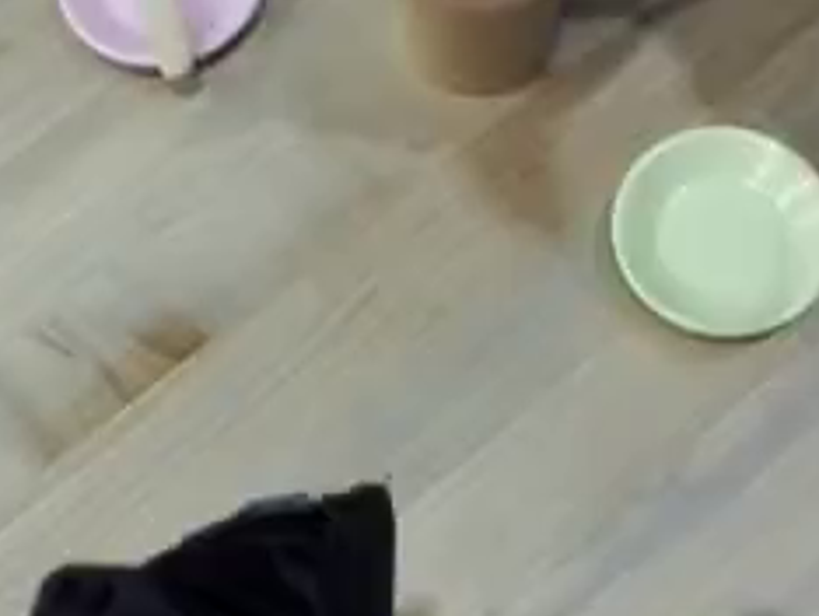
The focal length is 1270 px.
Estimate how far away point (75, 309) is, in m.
0.461
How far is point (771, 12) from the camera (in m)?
0.483
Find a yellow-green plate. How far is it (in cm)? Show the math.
Pixel: (722, 218)
Edge pixels: (724, 127), (724, 337)
Size in the image = 337 - 127 = 210 px
Physical size ~ 7.9 cm
Depth = focal length * physical size / size in the image = 1270 * 7.9 / 210 = 47.8 cm
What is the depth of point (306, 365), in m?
0.453
